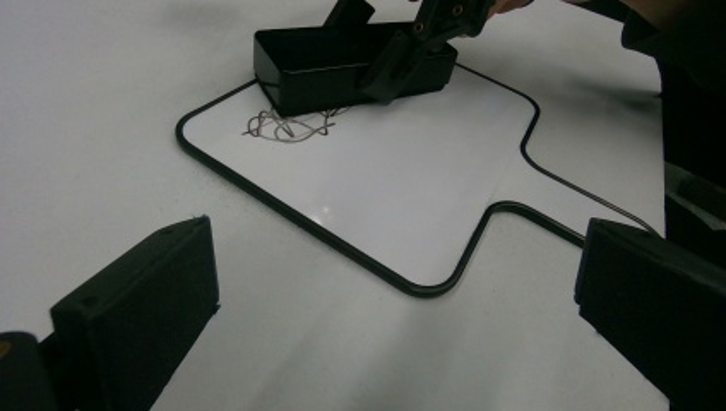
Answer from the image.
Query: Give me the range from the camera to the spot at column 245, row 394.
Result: 12.2cm
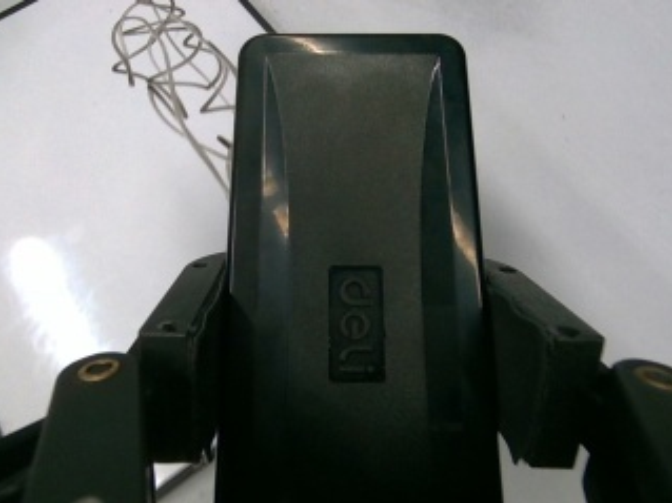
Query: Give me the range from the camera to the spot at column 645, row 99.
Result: 19.1cm
